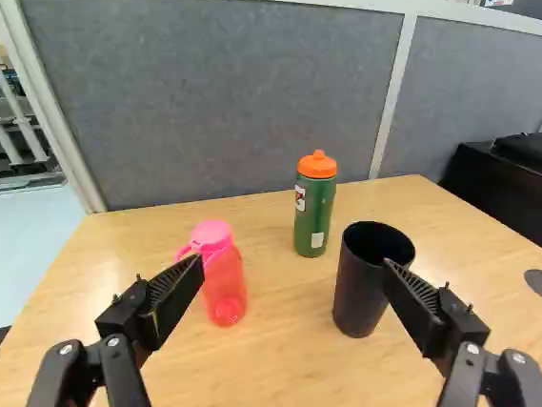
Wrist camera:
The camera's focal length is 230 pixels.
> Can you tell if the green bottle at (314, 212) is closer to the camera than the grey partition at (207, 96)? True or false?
True.
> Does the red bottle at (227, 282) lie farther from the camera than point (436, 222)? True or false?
False.
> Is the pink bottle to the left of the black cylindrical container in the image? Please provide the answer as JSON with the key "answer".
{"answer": "yes"}
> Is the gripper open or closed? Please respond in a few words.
The gripper is open.
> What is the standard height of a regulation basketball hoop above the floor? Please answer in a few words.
Ten feet (about 3.05 metres).
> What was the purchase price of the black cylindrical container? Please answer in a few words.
It cannot be determined from the photo.
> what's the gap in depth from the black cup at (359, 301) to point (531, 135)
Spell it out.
Forty-five centimetres.
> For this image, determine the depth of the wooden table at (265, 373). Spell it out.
Thirty centimetres.
